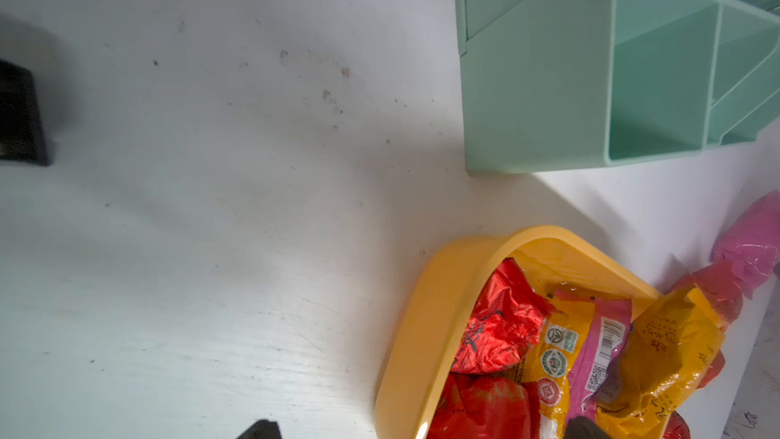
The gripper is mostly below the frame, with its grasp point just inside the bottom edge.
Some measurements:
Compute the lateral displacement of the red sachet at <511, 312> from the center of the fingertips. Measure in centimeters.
4.6 centimeters right
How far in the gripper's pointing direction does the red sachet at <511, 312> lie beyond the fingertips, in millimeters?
70 millimeters
